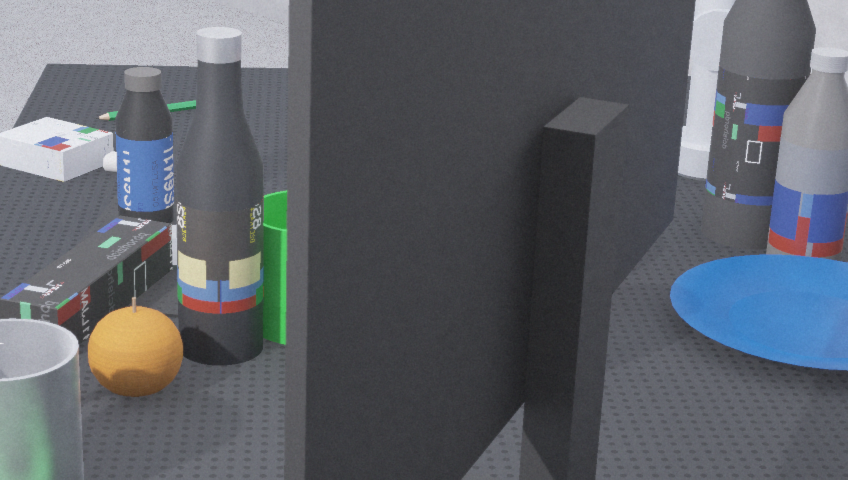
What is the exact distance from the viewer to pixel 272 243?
3.748 feet

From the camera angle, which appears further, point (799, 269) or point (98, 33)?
point (98, 33)

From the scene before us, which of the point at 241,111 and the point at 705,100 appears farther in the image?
the point at 705,100

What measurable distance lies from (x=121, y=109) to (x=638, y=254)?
21.09 inches

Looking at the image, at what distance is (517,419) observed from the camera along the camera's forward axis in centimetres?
107.9

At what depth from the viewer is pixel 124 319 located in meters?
1.07

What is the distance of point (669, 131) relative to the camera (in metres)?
1.00

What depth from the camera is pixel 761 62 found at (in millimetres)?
1326

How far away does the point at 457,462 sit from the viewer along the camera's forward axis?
724 mm

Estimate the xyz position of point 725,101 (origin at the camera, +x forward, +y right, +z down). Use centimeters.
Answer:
(135.7, 25.2, -11.6)

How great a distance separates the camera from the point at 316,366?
0.56 meters

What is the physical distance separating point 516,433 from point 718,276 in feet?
1.00

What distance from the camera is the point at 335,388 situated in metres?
0.58

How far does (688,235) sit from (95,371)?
22.39 inches

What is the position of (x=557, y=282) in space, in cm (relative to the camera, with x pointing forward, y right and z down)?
(77.3, 6.4, 2.0)

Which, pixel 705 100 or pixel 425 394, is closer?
pixel 425 394

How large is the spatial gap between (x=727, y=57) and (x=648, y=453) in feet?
1.42
